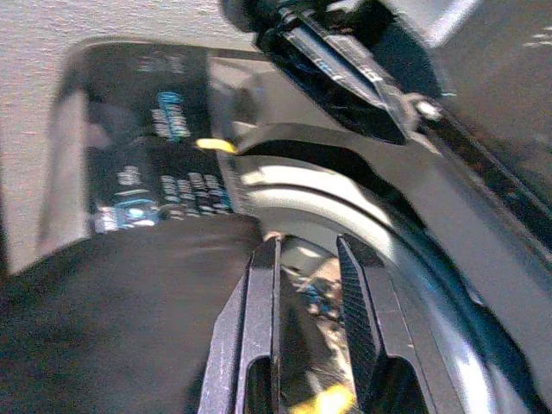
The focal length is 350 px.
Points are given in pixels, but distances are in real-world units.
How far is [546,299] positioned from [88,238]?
374mm

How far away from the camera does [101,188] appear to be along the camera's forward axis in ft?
0.589

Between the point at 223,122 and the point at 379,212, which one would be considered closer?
the point at 223,122

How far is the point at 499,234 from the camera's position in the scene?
0.347 meters

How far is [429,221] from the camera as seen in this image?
1.426 feet

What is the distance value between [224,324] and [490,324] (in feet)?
1.360

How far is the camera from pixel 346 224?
45.6 centimetres

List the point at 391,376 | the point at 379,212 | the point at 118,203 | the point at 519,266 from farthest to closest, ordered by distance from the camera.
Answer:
1. the point at 379,212
2. the point at 519,266
3. the point at 118,203
4. the point at 391,376

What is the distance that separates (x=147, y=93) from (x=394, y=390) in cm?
22.1

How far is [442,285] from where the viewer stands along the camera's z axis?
1.425 ft

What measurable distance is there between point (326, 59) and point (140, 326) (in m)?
0.126

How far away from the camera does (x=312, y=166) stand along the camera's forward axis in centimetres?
43.0

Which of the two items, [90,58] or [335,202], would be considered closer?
[90,58]

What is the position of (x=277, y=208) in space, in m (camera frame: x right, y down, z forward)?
(0.002, 0.007, 0.422)

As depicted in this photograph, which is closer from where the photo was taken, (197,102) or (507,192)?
(197,102)

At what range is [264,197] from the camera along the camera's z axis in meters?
0.408

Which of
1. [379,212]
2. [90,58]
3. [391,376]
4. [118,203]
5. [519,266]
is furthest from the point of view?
[379,212]

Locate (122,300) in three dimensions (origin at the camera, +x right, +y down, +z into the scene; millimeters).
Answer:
(-55, 35, 124)

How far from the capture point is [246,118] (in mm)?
295

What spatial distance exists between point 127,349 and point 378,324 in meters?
0.083

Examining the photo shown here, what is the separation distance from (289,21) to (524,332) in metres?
0.371

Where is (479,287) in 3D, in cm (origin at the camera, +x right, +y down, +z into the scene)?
(22.9, 9.6, 39.2)

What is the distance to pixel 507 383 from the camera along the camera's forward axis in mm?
356
